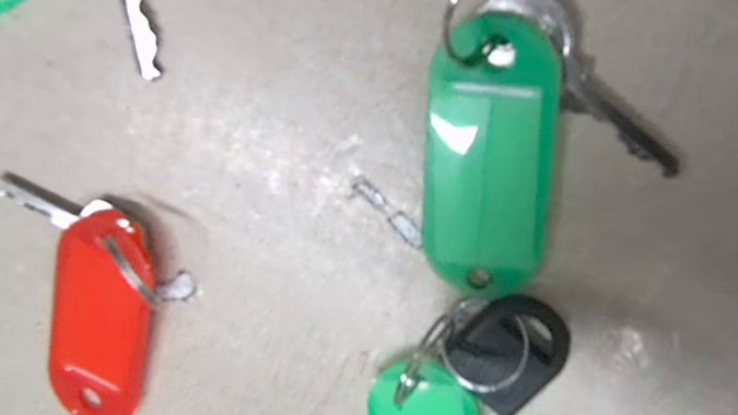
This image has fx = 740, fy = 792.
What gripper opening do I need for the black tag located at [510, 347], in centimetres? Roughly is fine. It measures about 2 cm.
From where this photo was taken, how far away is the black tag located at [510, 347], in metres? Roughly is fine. Roughly 0.14 m from the viewpoint.
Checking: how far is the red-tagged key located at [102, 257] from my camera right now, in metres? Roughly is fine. About 0.15 m.
